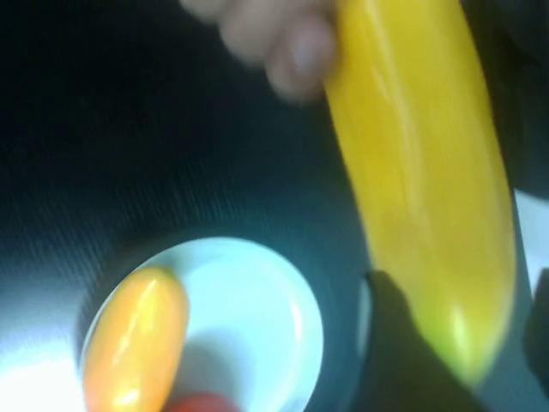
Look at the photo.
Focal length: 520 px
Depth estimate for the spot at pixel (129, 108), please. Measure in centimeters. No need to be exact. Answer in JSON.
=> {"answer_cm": 36}
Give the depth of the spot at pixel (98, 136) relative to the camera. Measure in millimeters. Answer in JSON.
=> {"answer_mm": 353}
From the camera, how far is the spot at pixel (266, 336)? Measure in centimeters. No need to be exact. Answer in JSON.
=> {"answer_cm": 42}
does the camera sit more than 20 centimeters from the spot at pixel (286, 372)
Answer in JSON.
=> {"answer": true}
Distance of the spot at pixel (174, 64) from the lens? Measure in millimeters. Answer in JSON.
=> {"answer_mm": 370}
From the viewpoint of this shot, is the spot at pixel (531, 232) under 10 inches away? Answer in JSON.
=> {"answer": false}
